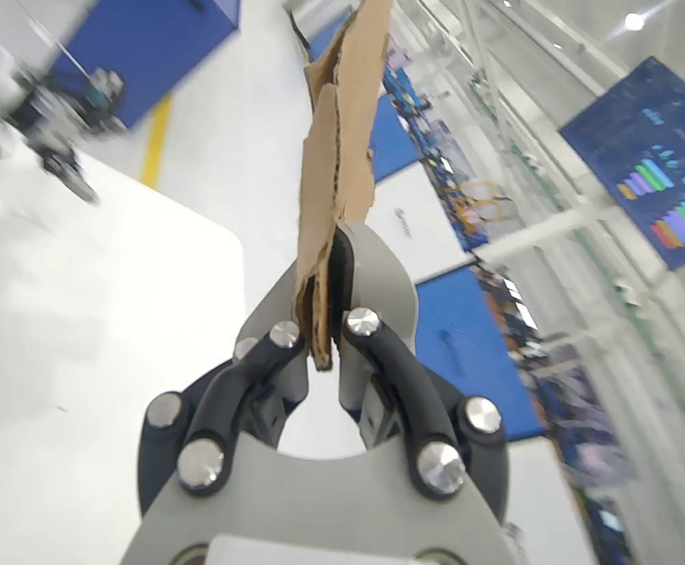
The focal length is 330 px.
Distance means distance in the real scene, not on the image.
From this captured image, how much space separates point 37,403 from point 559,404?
17.186ft

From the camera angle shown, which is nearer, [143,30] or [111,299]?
[111,299]

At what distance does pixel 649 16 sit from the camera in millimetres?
3356

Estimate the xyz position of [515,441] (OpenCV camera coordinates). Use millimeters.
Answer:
(1306, 1166, 2579)

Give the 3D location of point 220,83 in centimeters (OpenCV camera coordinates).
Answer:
(-109.9, -187.2, 278.5)

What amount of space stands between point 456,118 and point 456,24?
202.5 centimetres

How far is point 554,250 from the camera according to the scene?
4.480 meters

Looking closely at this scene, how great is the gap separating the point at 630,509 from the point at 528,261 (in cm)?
304.4

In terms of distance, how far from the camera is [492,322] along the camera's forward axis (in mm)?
2980

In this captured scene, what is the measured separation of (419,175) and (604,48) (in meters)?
3.048

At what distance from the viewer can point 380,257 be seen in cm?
10.6

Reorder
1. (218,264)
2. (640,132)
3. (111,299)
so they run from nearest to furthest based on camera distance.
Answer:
(111,299) < (218,264) < (640,132)

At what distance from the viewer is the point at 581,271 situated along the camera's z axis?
4428 millimetres

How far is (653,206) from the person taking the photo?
2.741 metres

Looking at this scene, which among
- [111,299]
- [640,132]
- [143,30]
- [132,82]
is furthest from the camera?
[640,132]

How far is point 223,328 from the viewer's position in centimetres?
80.9

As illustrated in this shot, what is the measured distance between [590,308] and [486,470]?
543.9cm

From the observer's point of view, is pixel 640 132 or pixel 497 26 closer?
pixel 640 132

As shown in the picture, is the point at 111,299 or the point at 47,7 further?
the point at 47,7

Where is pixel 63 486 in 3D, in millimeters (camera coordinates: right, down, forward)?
(-376, 282, 422)

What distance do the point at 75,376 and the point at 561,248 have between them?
5.252m

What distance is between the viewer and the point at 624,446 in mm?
4083

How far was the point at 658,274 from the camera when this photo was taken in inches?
162.93
